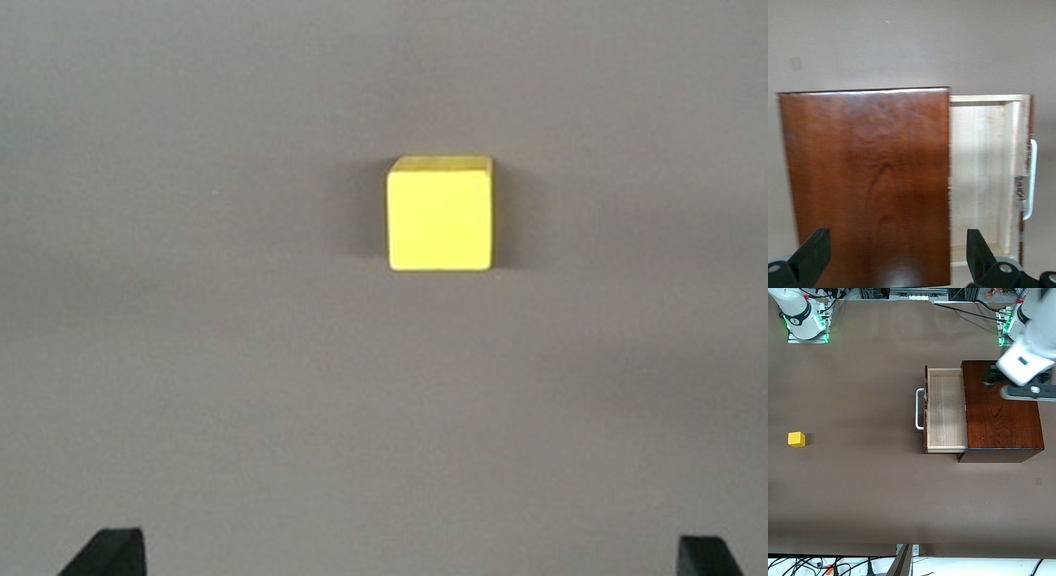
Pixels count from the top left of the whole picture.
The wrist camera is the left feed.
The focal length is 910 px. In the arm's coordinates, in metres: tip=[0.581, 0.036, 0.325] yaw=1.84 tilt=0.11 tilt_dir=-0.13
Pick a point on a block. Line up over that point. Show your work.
Block: at (440, 213)
Spot straight below the gripper: (475, 229)
Error right in the picture ≈ -0.018 m
Error up in the picture ≈ 0.007 m
Picture right, in the arm's axes = (cos(yaw), sin(yaw)) = (cos(1.84), sin(1.84)) = (-0.266, 0.964)
Picture up, in the arm's axes = (-sin(yaw), cos(yaw)) = (-0.964, -0.266)
Move = error right · picture right + error up · picture up = -0.018 · (-0.266, 0.964) + 0.007 · (-0.964, -0.266) = (-0.002, -0.019) m
Goal = tip + move = (0.581, 0.036) + (-0.002, -0.019) = (0.579, 0.017) m
Length of the move = √((-0.002)² + (-0.019)²) = 0.019 m
Lined up already (within 0.02 m)? 0.019 < 0.02, so yes
